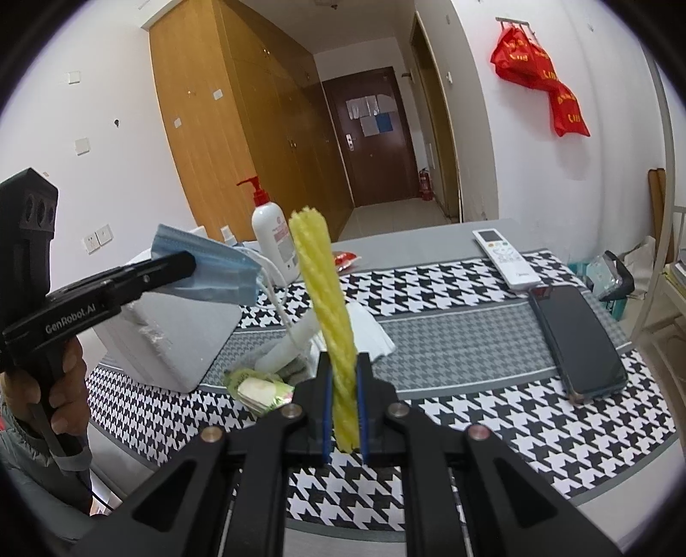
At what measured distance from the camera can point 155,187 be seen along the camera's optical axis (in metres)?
1.21

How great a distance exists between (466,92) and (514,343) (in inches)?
58.54

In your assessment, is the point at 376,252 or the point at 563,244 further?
the point at 563,244

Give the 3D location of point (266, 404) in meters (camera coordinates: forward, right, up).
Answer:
(0.194, -0.062, -0.092)

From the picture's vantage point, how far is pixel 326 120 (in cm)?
298.8

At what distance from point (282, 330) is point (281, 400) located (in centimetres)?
16.2

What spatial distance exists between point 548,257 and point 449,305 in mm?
212

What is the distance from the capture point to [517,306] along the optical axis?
0.27 m

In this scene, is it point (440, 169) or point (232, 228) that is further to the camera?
point (440, 169)

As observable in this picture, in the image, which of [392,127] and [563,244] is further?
[392,127]

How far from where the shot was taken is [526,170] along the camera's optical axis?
3.173 feet

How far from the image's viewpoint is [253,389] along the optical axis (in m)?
0.20

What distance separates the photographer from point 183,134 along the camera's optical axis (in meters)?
1.23

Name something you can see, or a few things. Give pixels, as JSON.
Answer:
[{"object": "yellow foam net", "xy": [326, 308]}]

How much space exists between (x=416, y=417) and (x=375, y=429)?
1.3cm

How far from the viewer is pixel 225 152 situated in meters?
1.29

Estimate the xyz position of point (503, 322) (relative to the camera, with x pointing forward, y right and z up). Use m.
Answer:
(0.253, 0.179, -0.034)

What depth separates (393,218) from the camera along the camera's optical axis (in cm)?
303.2
